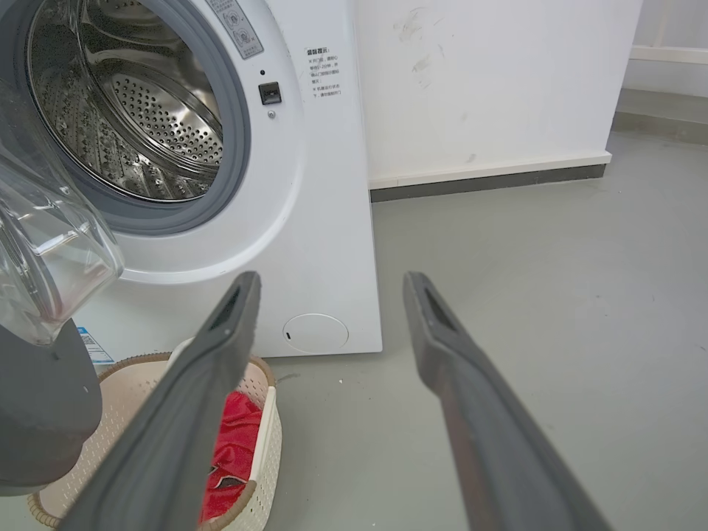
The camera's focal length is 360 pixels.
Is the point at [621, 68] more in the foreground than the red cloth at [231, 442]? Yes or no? no
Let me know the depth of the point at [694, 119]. Around 123.3 cm.
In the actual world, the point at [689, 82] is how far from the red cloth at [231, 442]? Best guess: 187.5 cm.
